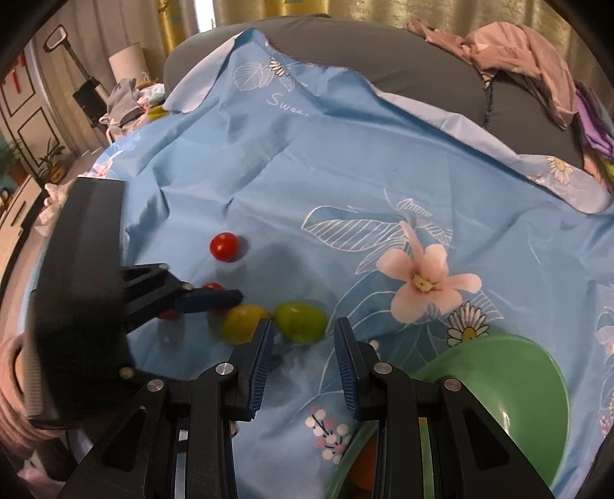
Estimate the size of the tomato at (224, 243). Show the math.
Real size ≈ 2.8 cm
Edges: (224, 232), (224, 261)
Apparent size = 261 - 232 = 29 px
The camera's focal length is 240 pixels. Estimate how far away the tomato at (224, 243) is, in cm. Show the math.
Distance from the camera = focal length × real size / apparent size = 240 × 2.8 / 29 = 23.2 cm
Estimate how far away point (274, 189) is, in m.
0.249
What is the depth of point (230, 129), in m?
0.324
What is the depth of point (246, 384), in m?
0.072
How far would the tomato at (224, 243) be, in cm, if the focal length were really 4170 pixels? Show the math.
Distance from the camera = focal length × real size / apparent size = 4170 × 2.8 / 29 = 402.6 cm
